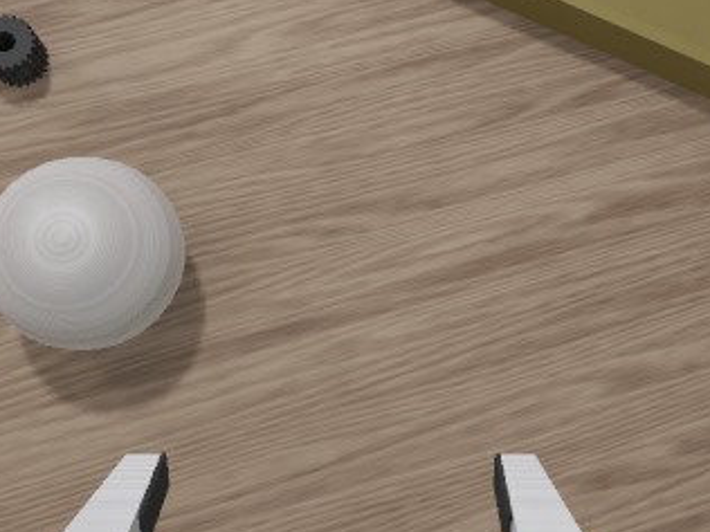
Quick one: the gear at column 7, row 61 nearer the lens than the ball at column 82, row 252? Answer: No
If I'm looking through this camera, how far away is point column 652, row 521 (inches)? Answer: 13.4
Depth of point column 657, row 358 from the viewer (inches)? Answer: 13.7
How far does the camera sit from point column 347, row 512 (inches)? Answer: 13.1
Distance of the gear at column 7, row 61 relative to the ball at column 82, row 252 (inches)? Answer: 3.9
In this picture, how far from the camera is point column 569, row 391 (inches)? Answer: 13.5
Depth ordering question: point column 77, row 266 in front of point column 365, row 263 relative to the camera? Answer: Yes
